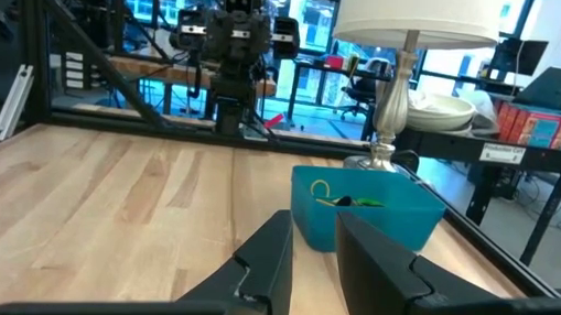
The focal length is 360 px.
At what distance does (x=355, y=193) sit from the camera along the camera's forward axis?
0.55 m

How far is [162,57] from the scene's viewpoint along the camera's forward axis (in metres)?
1.78

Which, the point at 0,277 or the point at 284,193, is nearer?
the point at 0,277

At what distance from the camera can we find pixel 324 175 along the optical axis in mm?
527

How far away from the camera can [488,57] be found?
364.3cm

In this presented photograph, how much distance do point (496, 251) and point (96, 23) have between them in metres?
2.27

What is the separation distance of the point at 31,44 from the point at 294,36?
0.47 meters

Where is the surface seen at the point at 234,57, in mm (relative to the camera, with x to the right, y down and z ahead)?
(-72, -155, 568)

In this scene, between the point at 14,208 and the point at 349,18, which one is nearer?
the point at 14,208

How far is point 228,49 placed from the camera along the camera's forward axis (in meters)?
0.55

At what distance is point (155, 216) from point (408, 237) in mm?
319

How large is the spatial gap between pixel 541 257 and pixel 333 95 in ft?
10.34

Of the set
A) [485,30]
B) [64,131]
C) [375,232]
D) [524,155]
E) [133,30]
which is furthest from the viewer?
[133,30]

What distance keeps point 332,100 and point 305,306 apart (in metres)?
4.69

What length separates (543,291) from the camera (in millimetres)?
399

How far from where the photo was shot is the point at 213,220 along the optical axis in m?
0.46

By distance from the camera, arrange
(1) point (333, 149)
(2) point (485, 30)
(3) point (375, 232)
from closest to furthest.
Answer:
(3) point (375, 232)
(2) point (485, 30)
(1) point (333, 149)

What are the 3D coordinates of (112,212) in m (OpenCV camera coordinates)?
(-0.206, 0.067, 0.443)

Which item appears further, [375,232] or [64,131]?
[64,131]

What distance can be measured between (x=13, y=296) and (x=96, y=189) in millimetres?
209

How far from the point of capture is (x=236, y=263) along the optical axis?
71 mm

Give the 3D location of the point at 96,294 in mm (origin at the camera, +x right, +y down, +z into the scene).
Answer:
(-160, 119, 310)

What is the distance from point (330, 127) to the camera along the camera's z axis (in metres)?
4.39
